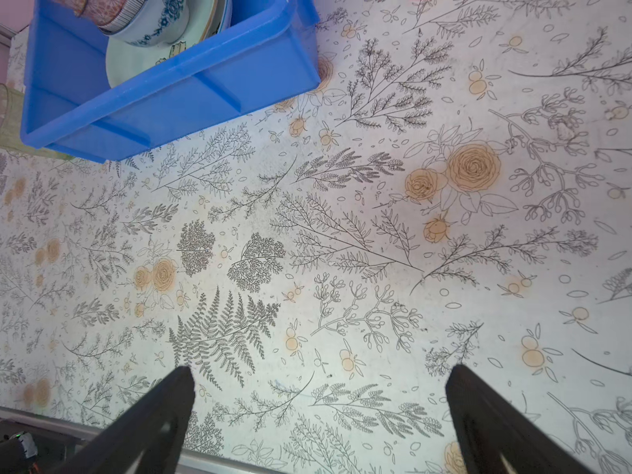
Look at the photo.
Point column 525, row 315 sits 19.3 cm from the camera.
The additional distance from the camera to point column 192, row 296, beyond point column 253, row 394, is 4.6 cm.
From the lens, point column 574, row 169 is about 19.0 cm away.
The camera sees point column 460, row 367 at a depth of 9.0 cm.
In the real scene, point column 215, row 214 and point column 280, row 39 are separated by 18.8 cm, point to point.
